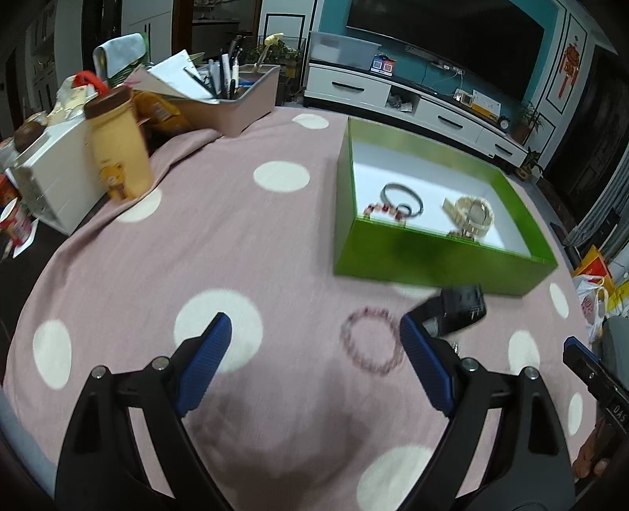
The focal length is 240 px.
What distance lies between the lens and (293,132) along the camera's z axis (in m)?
0.389

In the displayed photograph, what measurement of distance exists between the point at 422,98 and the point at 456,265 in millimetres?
1795

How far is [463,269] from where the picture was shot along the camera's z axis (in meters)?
0.193

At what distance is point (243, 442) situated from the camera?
4.74 inches

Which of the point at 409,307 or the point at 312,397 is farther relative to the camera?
the point at 409,307

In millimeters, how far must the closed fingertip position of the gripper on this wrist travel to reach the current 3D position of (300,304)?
67

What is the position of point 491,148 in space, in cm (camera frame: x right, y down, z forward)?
(151.9, -86.6, 152.9)

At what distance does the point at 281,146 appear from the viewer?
34.9 centimetres

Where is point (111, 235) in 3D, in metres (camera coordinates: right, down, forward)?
(-0.227, -0.015, 0.200)

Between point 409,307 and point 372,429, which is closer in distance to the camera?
point 372,429

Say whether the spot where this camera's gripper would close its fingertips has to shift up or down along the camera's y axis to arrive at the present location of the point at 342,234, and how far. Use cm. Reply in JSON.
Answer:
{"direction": "up", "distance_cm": 4.7}

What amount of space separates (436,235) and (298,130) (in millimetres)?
327

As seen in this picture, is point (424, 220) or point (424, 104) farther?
point (424, 104)

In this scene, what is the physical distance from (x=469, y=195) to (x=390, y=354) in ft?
1.074

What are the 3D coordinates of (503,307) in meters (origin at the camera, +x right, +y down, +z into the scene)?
(0.230, 0.071, 0.222)

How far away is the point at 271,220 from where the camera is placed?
249 mm

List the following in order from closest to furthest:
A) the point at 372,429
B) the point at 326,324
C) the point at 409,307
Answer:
the point at 372,429, the point at 326,324, the point at 409,307

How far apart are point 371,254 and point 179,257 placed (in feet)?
0.568

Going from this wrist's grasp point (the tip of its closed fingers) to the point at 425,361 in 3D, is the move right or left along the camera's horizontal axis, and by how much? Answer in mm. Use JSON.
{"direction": "right", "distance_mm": 45}

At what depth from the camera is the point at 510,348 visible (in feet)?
0.615

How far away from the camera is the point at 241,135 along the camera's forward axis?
362 millimetres

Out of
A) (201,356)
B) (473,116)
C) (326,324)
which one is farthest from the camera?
(473,116)

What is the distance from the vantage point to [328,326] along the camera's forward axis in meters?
0.187

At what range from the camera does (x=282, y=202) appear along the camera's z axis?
0.269 m

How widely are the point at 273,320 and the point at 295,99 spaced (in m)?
1.942

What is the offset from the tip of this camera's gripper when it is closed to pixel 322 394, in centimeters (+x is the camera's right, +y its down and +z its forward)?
(0.6, 7.0, 2.1)

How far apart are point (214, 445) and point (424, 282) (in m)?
0.228
